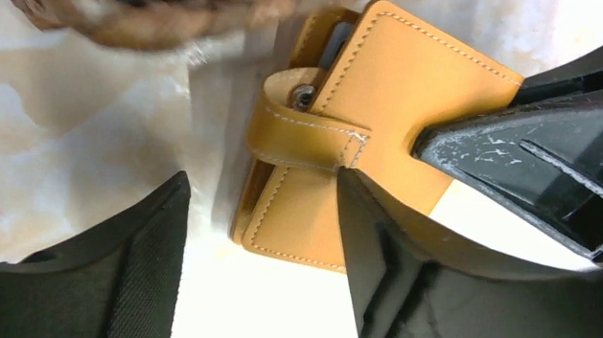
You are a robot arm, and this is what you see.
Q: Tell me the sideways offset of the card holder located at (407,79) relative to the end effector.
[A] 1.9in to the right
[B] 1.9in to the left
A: A
